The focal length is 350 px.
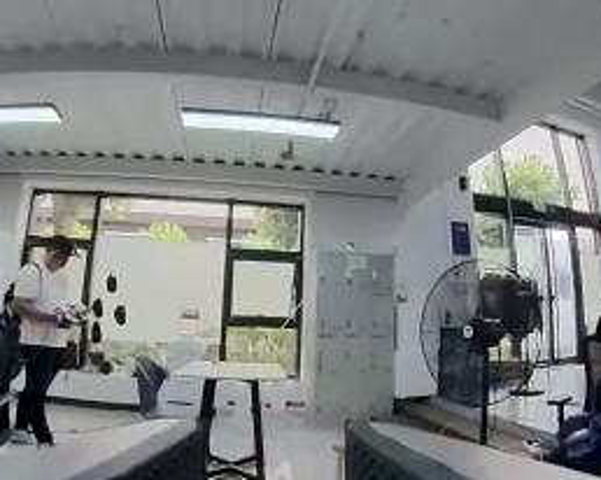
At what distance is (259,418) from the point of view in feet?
7.95

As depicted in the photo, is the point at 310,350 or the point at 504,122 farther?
the point at 310,350

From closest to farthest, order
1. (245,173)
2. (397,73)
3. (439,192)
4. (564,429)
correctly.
(564,429), (397,73), (245,173), (439,192)

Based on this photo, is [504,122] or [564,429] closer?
[564,429]

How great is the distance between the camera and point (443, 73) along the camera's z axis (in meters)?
2.71

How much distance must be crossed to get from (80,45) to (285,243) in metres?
3.42

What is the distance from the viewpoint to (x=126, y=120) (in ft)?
10.89

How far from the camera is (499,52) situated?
7.866ft

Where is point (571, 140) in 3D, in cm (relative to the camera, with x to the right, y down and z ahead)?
(616.9, -222.9, 685.0)

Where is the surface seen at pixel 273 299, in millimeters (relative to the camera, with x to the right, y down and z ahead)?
(-357, 807, 4720)

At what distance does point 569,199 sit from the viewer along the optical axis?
640.8 centimetres

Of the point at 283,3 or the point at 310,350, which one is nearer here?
the point at 283,3

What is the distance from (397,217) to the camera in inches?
196.70

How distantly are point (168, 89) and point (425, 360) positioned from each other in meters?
4.02

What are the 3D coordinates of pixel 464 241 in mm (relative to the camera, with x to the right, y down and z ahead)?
(2520, 16, 5200)

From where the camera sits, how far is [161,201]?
4575 millimetres

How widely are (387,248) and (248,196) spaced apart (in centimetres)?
205.6

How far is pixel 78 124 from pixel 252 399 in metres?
3.30

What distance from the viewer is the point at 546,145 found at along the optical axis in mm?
6549

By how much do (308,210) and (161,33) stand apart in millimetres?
2973

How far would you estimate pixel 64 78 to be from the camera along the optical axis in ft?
7.36

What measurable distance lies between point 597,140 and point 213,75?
28.078 ft

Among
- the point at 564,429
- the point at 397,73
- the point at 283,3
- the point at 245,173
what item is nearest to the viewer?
the point at 564,429
